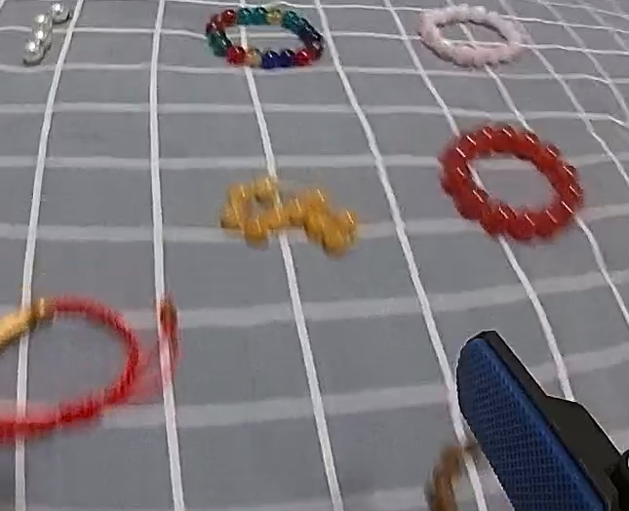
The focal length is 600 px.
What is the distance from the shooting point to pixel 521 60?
364mm

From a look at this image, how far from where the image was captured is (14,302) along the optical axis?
0.198 metres

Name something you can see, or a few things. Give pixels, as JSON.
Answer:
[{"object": "red cord bracelet", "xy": [63, 367]}]

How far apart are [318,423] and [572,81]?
286mm

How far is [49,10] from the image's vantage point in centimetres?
31.1

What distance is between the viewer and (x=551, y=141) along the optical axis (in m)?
0.314

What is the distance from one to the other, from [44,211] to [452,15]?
11.48 inches

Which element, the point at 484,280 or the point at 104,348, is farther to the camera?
the point at 484,280

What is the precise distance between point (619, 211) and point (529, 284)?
0.284 feet

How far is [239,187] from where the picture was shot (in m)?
0.250

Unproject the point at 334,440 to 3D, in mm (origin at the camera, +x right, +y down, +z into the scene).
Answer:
(8, 62, 196)

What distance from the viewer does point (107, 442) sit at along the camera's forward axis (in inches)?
7.09

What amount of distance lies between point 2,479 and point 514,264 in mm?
216

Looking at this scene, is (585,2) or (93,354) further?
(585,2)

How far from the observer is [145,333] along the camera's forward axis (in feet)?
0.673

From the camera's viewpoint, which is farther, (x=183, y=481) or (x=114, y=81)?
(x=114, y=81)

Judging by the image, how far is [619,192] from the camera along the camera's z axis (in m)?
0.298

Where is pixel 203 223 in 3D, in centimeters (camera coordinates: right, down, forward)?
(-4.4, -1.2, 23.6)
